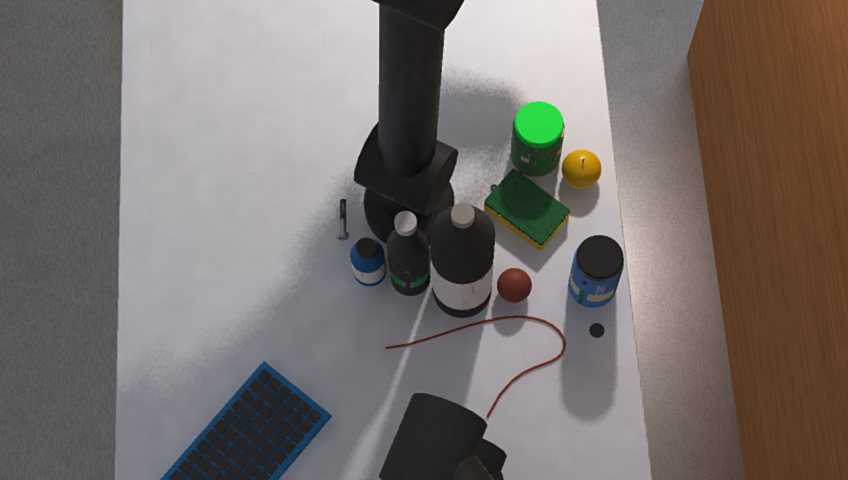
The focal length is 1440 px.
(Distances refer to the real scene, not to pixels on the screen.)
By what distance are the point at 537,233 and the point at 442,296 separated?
18.3 cm

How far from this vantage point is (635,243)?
3.107 metres

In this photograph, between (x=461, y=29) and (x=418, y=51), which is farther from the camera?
(x=461, y=29)

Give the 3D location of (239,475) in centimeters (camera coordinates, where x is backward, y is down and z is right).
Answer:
(-204.6, 33.4, -26.2)

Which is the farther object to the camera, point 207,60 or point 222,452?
point 207,60

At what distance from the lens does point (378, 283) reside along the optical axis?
215.7cm

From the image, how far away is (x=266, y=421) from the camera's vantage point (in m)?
2.076

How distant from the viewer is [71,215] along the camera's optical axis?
3.159 meters

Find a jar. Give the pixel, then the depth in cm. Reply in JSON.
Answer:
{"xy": [537, 138], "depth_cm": 210.9}

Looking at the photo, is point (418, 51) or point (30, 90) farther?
point (30, 90)

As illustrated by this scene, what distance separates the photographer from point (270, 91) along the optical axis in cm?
227.7

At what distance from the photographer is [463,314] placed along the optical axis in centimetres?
212.2

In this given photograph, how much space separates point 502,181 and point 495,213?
5.0cm

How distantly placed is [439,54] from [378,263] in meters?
0.428

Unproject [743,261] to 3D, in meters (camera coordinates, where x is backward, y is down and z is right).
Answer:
(-2.814, 0.042, 0.623)

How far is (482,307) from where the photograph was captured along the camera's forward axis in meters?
2.128

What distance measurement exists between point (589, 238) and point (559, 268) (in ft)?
0.443

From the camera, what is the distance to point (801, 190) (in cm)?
235.2
